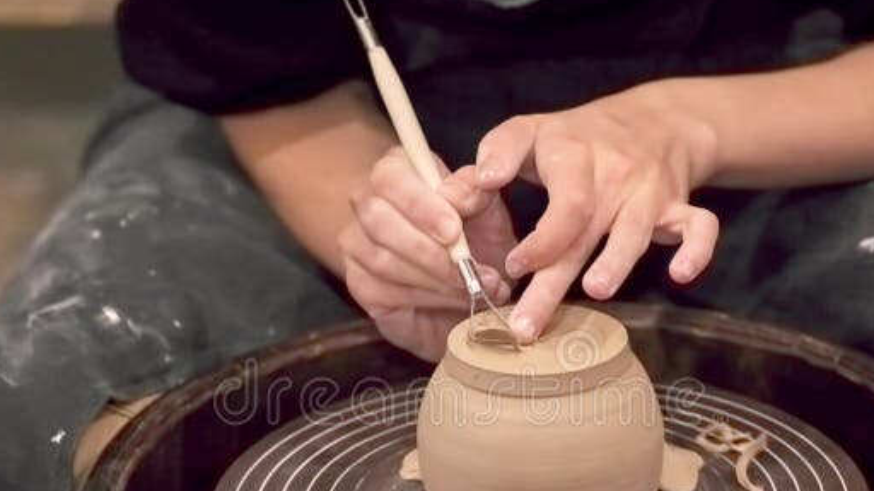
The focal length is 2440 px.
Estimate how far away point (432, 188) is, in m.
1.179
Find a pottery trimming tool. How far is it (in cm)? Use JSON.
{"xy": [424, 162], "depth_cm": 118.5}
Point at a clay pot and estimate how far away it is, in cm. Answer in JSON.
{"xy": [541, 432], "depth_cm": 110.4}
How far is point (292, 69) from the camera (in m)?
1.365
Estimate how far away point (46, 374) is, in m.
1.212
